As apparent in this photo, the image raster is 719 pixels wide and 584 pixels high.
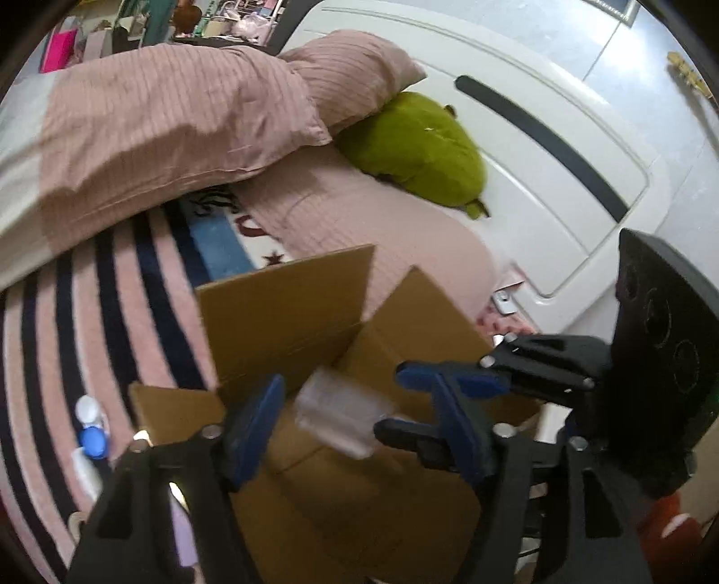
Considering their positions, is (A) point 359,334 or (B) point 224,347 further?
(A) point 359,334

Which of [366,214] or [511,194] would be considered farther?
[511,194]

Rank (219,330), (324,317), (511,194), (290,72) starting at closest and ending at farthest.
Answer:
(219,330) → (324,317) → (290,72) → (511,194)

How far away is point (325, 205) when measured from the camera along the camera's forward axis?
406 millimetres

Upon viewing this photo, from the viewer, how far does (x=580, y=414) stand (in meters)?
0.105

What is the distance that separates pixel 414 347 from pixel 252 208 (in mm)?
357

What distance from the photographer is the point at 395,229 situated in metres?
0.416

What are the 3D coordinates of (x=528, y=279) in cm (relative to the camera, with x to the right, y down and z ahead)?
(40.1, -5.7, 55.9)

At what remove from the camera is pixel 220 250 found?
0.361 meters

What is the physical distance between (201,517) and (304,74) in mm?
498

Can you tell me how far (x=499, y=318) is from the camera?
0.531 metres

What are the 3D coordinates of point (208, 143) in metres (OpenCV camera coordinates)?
(-0.204, -0.219, 0.289)

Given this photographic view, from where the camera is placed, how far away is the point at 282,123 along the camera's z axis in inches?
12.16

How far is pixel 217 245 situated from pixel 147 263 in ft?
0.364

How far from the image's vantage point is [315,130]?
32.6 cm

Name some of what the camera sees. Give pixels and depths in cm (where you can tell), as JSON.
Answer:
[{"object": "striped blanket", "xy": [90, 315]}, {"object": "pink ribbed duvet", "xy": [171, 121], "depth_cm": 23.1}, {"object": "white headboard", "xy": [562, 189], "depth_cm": 45.3}, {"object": "green plush toy", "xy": [418, 148], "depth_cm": 46.3}, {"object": "open cardboard box", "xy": [288, 306], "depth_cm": 16.9}]

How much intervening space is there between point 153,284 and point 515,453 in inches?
14.99

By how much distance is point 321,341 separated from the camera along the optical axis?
0.214 meters
